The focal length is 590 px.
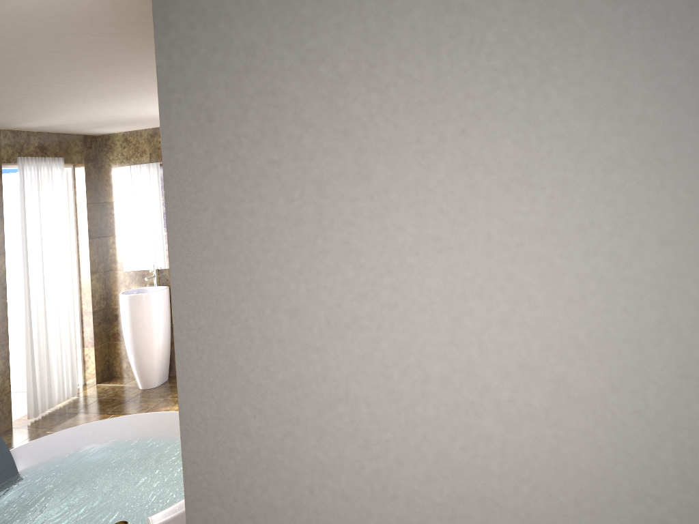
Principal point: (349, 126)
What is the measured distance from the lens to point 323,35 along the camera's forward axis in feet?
4.99

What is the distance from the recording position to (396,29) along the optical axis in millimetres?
1468

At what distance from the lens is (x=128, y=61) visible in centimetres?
309

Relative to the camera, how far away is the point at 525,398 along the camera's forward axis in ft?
4.37

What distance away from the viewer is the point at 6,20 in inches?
88.6

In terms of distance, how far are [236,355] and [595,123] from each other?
1.06 m

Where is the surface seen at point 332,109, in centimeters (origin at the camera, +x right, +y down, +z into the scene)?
(-4, -4, 150)

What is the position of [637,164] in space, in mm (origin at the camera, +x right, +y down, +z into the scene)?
(632, 84, 1296)

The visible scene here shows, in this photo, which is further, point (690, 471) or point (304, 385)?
point (304, 385)

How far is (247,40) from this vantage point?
158cm

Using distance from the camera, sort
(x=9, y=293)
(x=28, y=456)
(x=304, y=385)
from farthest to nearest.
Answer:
(x=9, y=293) > (x=28, y=456) > (x=304, y=385)

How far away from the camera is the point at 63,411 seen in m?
5.16

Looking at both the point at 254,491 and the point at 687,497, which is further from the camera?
the point at 254,491

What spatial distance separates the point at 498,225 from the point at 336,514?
0.81 m

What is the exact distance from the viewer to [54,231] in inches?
217

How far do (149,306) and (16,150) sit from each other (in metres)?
1.85

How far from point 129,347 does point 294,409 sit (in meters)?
4.68

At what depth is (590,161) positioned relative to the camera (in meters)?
1.32

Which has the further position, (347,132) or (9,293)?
(9,293)

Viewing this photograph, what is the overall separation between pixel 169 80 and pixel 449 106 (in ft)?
2.56

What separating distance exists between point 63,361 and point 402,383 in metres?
5.12

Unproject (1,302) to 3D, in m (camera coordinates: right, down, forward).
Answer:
(-2.90, 1.47, 4.93)

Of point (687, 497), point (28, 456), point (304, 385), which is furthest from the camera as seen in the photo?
point (28, 456)
